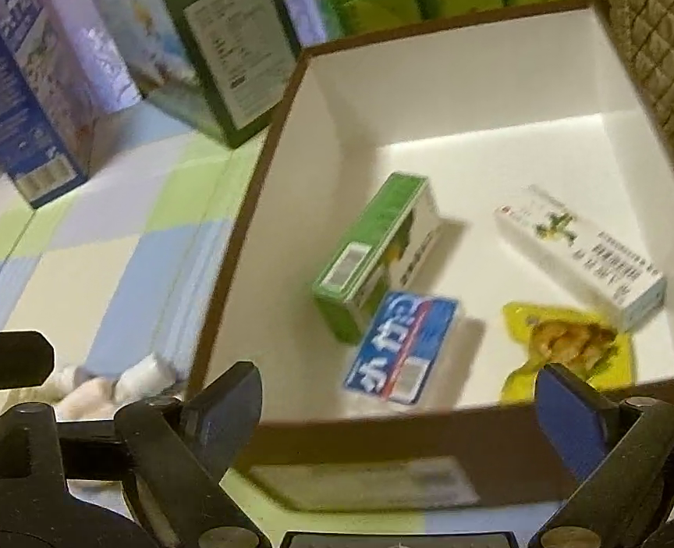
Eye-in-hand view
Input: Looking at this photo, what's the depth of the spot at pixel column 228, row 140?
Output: The camera sees the spot at pixel column 228, row 140 at a depth of 615 mm.
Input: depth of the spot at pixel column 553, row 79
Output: From the lens, the spot at pixel column 553, row 79 is about 457 mm away.
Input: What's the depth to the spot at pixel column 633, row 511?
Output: The camera is separated from the spot at pixel column 633, row 511 by 63 mm.
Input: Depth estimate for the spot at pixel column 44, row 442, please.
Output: The distance between the camera and the spot at pixel column 44, row 442 comes out to 78 mm.
